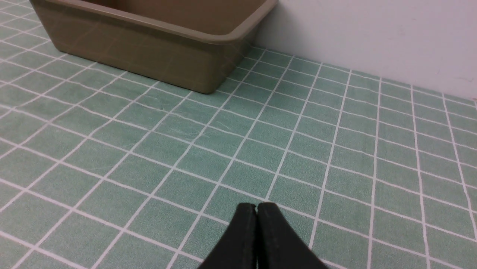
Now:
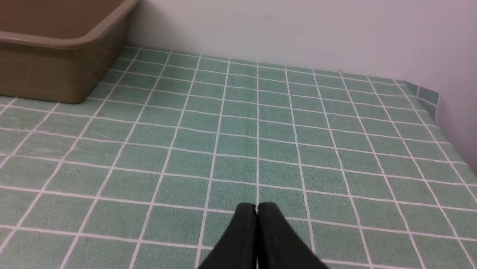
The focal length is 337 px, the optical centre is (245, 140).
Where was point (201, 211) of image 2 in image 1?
[312, 219]
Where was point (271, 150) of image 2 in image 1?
[390, 172]
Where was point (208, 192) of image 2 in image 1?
[320, 202]
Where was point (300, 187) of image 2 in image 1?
[419, 219]
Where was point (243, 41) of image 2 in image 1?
[370, 54]
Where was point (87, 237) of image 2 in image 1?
[208, 218]
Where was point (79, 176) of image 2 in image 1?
[205, 160]
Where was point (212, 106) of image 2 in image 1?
[329, 115]
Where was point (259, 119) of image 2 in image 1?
[378, 137]
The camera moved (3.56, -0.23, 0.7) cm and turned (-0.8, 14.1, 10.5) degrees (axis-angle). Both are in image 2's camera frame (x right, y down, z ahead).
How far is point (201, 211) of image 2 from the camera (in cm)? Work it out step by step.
Same point in image 1: (312, 219)
Lens distortion: small
Without the rotation = (312, 219) rotated by (0.8, -14.1, -10.5) degrees = (241, 207)
Disparity in x = 241 - 201 = 40 px
Pixels from centre = 241 - 245 = -4 px
Depth = (focal length * move right - pixels from centre * move ahead) / disparity = (337 * 3.56 - (-4) * 0.7) / 40 = (1199.72 - (-2.8)) / 40 = 1202.52 / 40 = 30.1 cm
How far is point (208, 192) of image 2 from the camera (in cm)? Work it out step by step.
Same point in image 1: (320, 202)
Lens distortion: small
Without the rotation = (320, 202) rotated by (0.8, -14.1, -10.5) degrees = (245, 189)
Disparity in x = 245 - 208 = 37 px
Pixels from centre = 245 - 245 = 0 px
Depth = (focal length * move right - pixels from centre * move ahead) / disparity = (337 * 3.56 - 0 * 0.7) / 37 = (1199.72 - 0) / 37 = 1199.72 / 37 = 32.4 cm
